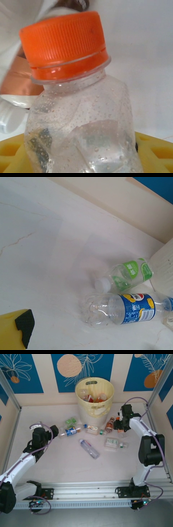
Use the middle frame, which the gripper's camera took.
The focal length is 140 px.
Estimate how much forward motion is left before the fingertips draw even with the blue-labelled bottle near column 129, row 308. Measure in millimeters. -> Approx. 124 mm
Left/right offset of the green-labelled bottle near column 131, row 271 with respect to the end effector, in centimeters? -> 6 cm right
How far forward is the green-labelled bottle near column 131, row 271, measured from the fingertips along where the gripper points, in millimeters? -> Approx. 200 mm
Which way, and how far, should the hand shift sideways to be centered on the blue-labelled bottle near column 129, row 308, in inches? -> 2 in right
